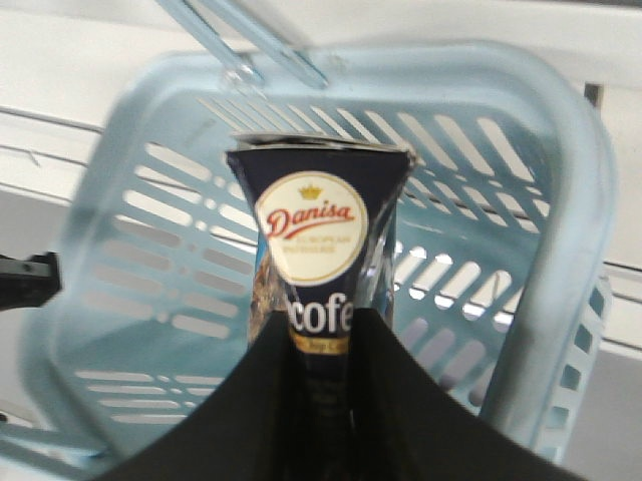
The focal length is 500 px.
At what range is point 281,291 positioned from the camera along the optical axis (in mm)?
104

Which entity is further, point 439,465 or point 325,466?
point 325,466

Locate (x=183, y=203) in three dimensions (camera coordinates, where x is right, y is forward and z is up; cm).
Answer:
(-9.3, 33.1, 1.5)

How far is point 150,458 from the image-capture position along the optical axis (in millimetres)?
62

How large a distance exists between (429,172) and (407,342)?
0.462 ft

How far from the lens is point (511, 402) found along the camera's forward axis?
14.3cm

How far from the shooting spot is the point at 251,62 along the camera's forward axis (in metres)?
0.229

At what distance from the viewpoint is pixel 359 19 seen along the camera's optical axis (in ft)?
0.598

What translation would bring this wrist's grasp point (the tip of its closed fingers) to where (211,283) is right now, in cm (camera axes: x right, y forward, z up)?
(-8.2, 24.6, -1.2)

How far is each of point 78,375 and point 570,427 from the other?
0.255m

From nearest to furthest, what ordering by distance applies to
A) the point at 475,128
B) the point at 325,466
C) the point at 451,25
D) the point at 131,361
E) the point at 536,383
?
the point at 325,466 → the point at 536,383 → the point at 451,25 → the point at 475,128 → the point at 131,361

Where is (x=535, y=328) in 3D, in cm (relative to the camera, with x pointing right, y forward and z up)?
(6.2, 14.5, -3.0)

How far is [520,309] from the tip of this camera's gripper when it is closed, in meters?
0.065

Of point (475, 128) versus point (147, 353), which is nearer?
point (475, 128)

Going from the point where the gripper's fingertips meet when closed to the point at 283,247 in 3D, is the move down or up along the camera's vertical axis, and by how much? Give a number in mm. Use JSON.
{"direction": "up", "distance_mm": 26}

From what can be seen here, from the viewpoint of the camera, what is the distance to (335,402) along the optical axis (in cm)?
9.9

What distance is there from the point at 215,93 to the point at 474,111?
14.1cm

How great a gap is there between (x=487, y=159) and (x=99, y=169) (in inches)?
9.07

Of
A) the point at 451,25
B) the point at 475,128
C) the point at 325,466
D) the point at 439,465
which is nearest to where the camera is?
the point at 439,465

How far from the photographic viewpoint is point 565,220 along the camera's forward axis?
0.487ft

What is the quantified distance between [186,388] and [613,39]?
302 mm

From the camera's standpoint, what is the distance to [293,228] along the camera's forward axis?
0.100 m

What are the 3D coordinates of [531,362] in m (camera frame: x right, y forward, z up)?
(0.060, 0.144, -0.039)

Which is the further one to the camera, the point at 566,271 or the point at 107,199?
the point at 107,199

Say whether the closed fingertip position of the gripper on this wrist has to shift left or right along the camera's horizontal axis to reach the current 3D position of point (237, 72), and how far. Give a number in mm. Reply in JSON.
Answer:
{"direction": "left", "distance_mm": 41}

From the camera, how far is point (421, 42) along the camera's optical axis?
7.17 inches

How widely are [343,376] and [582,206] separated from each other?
96 mm
